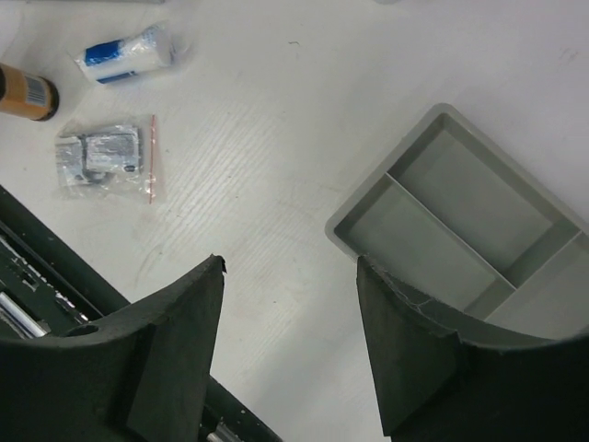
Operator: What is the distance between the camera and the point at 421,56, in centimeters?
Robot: The camera is 31.1 centimeters from the point at 421,56.
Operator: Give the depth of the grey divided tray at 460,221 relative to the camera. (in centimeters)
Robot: Looks like 31.7 centimeters.
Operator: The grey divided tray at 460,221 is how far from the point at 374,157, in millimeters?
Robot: Estimated: 95 millimeters.
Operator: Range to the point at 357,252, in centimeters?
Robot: Estimated at 31.4 centimeters.
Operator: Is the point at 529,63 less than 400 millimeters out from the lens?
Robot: yes
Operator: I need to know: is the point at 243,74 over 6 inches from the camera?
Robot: yes
